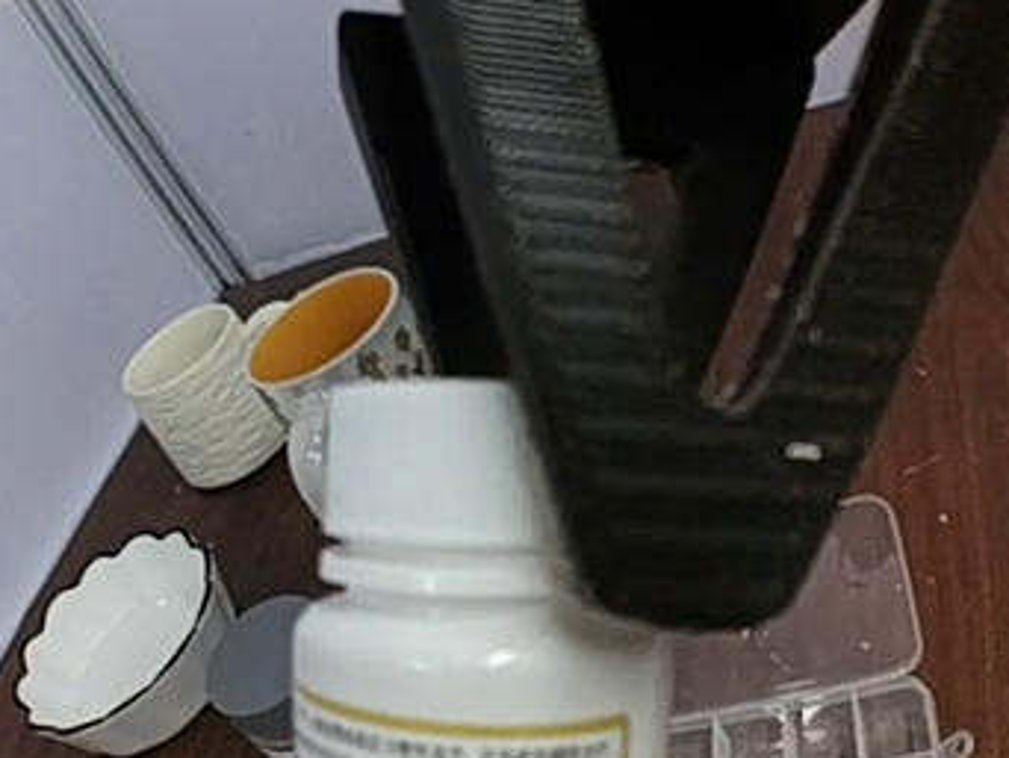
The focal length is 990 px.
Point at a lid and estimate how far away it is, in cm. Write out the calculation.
Pixel: (435, 464)
Opposite edges: (442, 381), (442, 547)
Size in the image = 547 - 381 = 166 px
Actual size ≈ 1.2 cm
Depth = focal length * actual size / size in the image = 990 * 1.2 / 166 = 7.2 cm
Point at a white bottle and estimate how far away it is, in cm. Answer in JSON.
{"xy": [482, 715], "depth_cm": 7.0}
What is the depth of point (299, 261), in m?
0.96
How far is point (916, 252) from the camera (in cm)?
6.5
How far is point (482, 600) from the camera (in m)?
0.07
